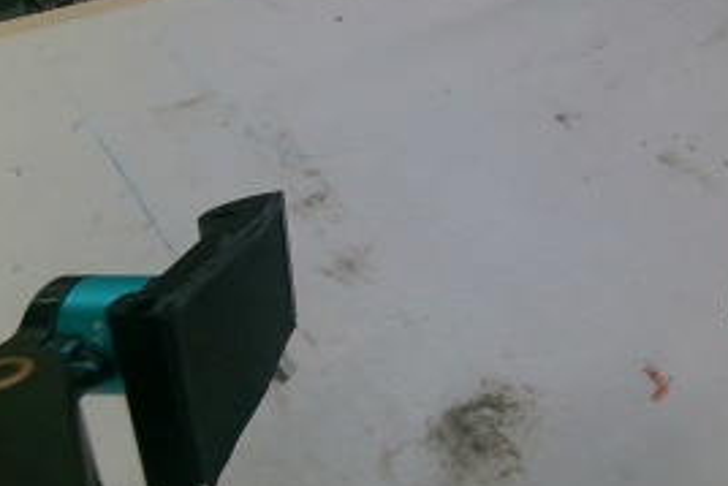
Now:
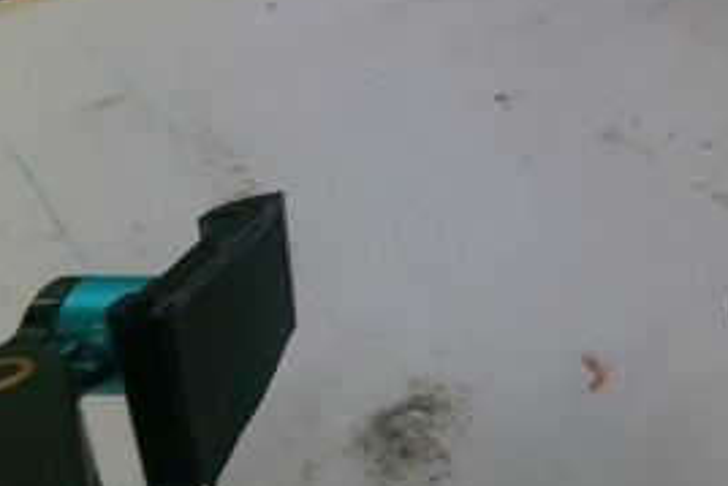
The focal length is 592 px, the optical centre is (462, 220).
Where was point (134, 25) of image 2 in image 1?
[211, 32]
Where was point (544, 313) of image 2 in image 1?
[607, 325]
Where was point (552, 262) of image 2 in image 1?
[614, 276]
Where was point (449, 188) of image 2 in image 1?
[513, 201]
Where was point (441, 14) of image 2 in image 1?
[502, 35]
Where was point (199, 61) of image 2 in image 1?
[273, 68]
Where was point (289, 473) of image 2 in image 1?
[369, 458]
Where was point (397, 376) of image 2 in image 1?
[469, 374]
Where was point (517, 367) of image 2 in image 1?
[582, 374]
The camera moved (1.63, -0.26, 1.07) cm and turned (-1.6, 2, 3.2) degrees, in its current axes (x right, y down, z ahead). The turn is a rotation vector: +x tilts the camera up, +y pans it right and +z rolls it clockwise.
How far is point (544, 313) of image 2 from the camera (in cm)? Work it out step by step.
Match in image 1: (607, 325)
Lens distortion: small
With the camera's turn undone = (607, 325) rotated by (1.6, -2, -3.2) degrees = (590, 300)
Shift in x = 590 - 544 = 46 px
Pixels from centre = 590 - 462 = 128 px
Depth = (focal length × move right - pixels from centre × move ahead) / shift = (592 × 1.63 - 128 × 1.07) / 46 = (964.96 - 136.96) / 46 = 828 / 46 = 18.0 cm
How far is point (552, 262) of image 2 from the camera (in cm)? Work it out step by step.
Match in image 1: (614, 276)
Lens distortion: small
With the camera's turn undone = (614, 276) rotated by (1.6, -2, -3.2) degrees = (594, 251)
Shift in x = 594 - 552 = 42 px
Pixels from centre = 594 - 462 = 132 px
Depth = (focal length × move right - pixels from centre × move ahead) / shift = (592 × 1.63 - 132 × 1.07) / 42 = (964.96 - 141.24) / 42 = 823.72 / 42 = 19.6 cm
